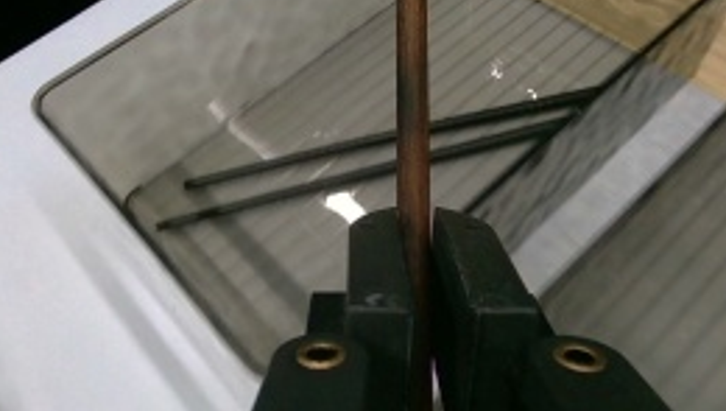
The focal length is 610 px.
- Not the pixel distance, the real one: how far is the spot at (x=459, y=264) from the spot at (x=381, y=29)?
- 27.4 centimeters.
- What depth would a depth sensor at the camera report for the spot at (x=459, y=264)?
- 8.3 centimeters.
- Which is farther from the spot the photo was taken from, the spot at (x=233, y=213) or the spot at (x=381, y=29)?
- The spot at (x=381, y=29).
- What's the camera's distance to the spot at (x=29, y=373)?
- 25.4 centimeters.
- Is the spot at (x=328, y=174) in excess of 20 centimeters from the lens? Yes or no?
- Yes.
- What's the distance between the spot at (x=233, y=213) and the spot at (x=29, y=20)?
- 27.7 centimeters.
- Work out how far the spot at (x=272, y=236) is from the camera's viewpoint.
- 27.4 centimeters.
